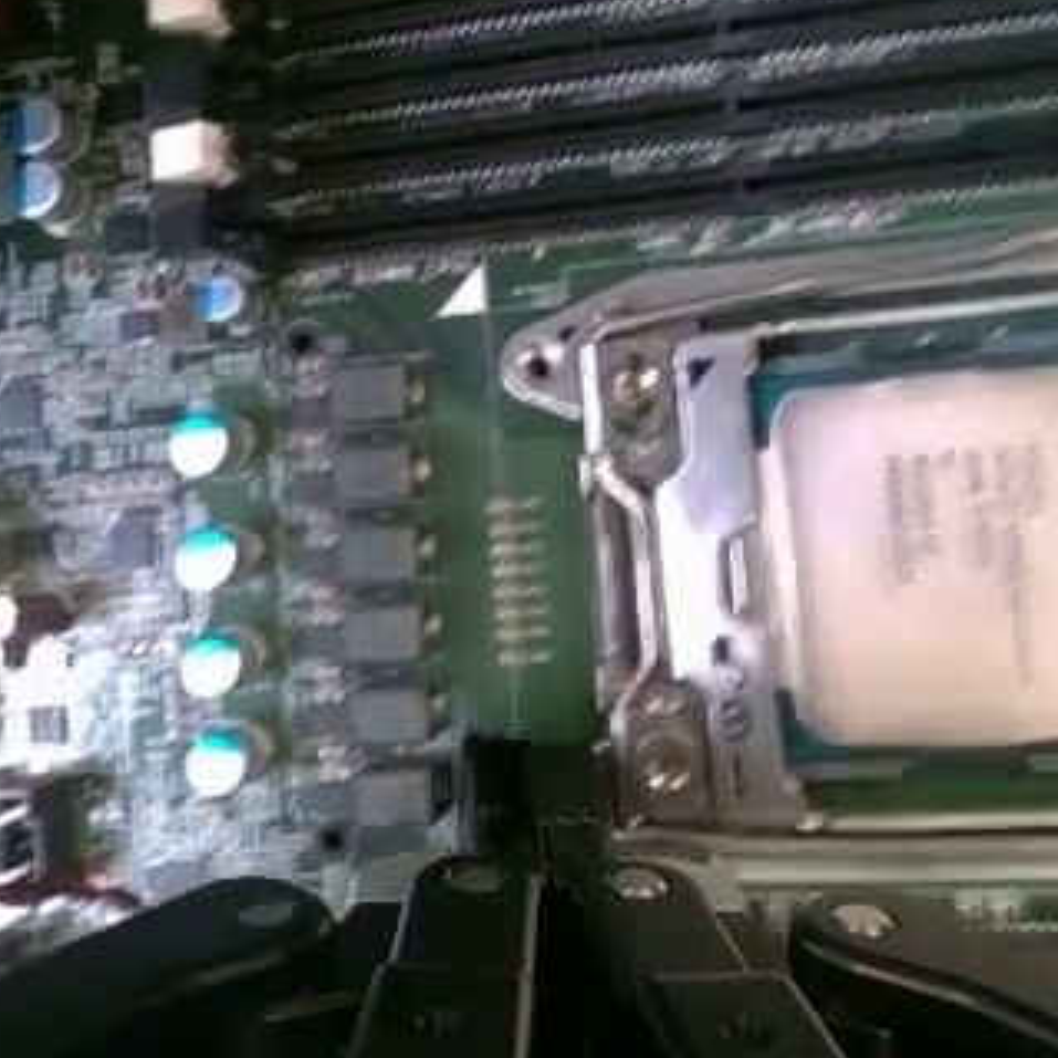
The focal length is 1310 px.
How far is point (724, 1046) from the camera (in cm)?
8.6
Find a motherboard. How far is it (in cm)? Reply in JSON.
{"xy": [207, 290], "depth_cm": 17.4}
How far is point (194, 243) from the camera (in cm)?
16.6
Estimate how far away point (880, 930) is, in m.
0.10
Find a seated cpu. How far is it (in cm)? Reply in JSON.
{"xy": [966, 522], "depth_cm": 15.0}
